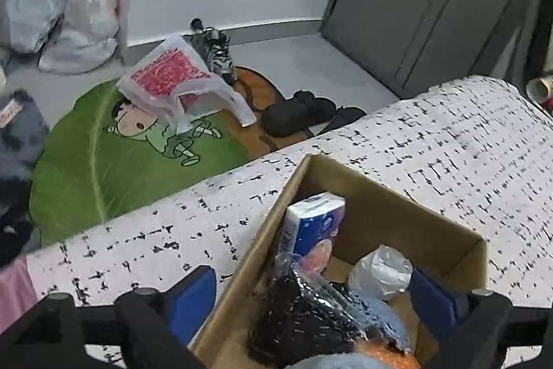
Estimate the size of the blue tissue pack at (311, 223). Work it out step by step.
Real size ≈ 5.4 cm
Edges: (297, 266), (322, 193)
Size in the image = √((322 - 297)² + (266 - 193)²) = 77 px
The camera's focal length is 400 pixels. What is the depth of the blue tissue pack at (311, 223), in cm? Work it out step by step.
Distance = focal length × real size / size in the image = 400 × 5.4 / 77 = 28.1 cm
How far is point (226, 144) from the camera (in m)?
1.019
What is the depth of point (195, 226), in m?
0.308
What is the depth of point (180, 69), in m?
1.019
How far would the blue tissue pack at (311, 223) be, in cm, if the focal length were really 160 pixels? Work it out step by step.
Distance = focal length × real size / size in the image = 160 × 5.4 / 77 = 11.2 cm
